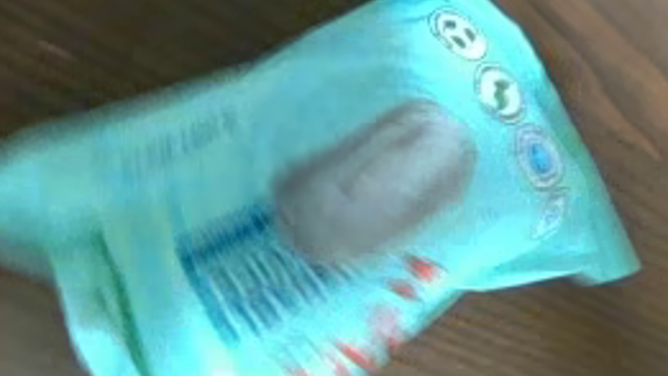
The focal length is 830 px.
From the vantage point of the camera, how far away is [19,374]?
15.8cm

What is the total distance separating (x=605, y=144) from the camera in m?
0.229

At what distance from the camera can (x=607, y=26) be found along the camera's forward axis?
9.08 inches

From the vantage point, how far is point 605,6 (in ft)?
0.755

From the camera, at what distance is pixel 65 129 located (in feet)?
0.531

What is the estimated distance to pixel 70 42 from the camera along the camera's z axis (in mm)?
163

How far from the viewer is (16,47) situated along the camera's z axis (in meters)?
0.158

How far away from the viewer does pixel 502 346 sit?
0.212 meters
